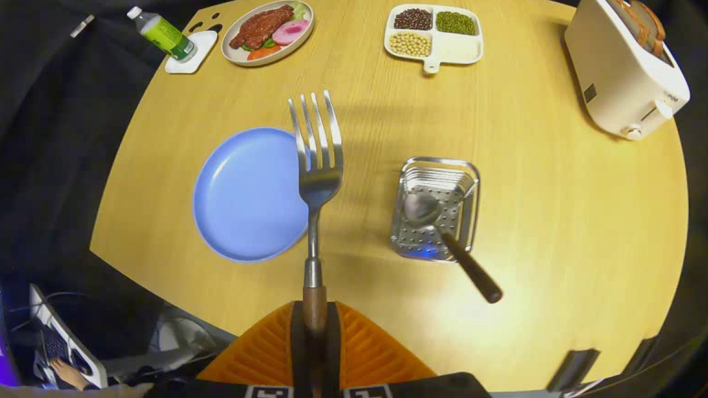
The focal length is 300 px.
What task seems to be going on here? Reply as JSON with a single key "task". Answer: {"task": "moving a fork over a table set with dishes and food"}
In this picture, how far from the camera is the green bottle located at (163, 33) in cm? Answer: 43.6
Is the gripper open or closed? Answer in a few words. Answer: Closed around a fork handle.
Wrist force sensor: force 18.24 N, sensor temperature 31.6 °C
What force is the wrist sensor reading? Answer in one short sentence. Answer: The wrist sensor reads a force of 18.24 N.
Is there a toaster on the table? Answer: Yes, there is a white toaster on the table.
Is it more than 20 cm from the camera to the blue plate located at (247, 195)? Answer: Yes.
